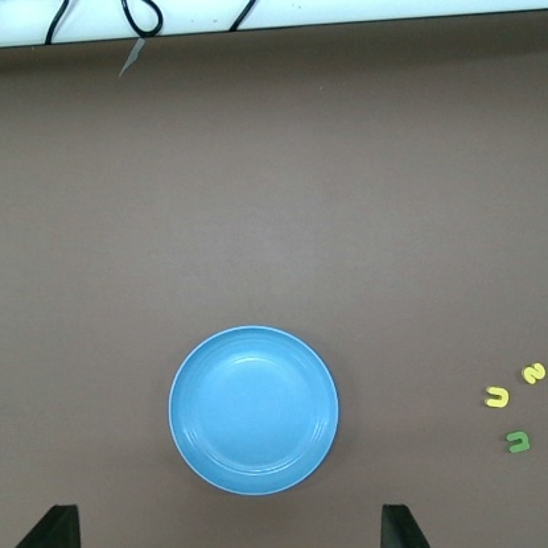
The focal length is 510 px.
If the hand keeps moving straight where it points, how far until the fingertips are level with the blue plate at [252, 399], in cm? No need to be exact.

44

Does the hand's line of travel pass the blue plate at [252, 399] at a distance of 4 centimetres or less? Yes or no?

No

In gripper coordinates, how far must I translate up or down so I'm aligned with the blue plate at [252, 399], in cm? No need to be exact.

down: 7

